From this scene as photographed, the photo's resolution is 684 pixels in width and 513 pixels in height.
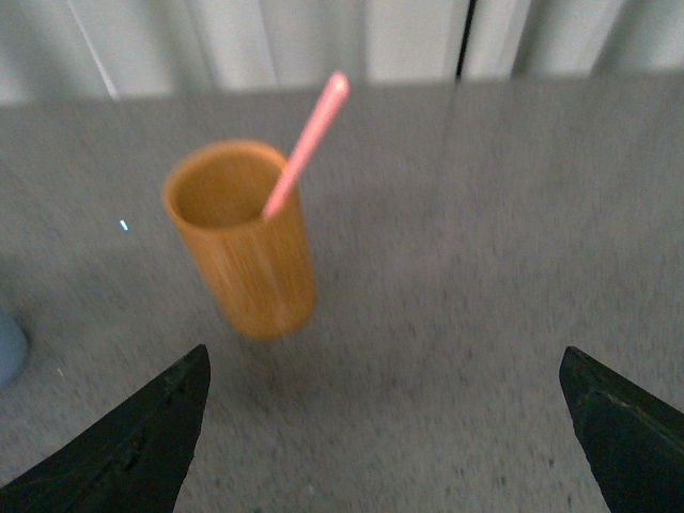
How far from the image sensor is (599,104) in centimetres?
58.4

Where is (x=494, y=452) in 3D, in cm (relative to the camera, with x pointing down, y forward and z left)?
(13.3, 29.4, -10.5)

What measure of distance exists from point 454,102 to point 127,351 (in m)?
0.510

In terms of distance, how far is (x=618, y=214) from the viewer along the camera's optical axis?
0.446 m

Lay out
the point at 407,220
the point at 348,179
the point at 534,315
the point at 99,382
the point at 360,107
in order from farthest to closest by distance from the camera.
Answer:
the point at 360,107 > the point at 348,179 > the point at 407,220 > the point at 534,315 > the point at 99,382

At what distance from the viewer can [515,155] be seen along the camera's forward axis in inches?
20.64

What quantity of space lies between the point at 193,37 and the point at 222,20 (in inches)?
2.34

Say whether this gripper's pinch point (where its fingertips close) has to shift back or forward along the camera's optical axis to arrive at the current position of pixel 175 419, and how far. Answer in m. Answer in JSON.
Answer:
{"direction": "back", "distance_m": 0.019}

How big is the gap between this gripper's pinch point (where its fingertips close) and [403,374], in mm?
247

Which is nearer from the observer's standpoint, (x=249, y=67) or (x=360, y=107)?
(x=249, y=67)

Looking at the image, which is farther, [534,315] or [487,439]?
[534,315]

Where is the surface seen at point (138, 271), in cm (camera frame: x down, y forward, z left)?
(1.0, 41.9, 20.2)

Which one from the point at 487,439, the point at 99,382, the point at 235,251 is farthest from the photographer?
the point at 99,382

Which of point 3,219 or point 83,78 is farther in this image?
point 83,78

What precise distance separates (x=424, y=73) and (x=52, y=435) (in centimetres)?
53.4

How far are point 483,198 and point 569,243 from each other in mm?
101

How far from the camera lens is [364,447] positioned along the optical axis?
29.8 centimetres

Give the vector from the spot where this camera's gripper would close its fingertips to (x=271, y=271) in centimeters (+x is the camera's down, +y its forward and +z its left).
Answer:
(-1.6, 15.8, 5.1)

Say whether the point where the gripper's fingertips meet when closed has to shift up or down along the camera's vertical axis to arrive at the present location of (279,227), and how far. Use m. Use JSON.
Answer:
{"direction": "up", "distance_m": 0.042}

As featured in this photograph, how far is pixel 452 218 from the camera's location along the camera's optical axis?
0.457 metres

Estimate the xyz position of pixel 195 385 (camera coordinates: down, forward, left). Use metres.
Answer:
(0.026, 0.090, 0.031)

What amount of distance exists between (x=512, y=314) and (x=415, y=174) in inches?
8.29

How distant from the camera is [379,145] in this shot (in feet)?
1.795

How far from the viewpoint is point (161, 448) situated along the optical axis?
78 mm

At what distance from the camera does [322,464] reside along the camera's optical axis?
292mm

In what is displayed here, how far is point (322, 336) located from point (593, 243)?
11.39 inches

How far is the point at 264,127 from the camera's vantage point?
56.6 cm
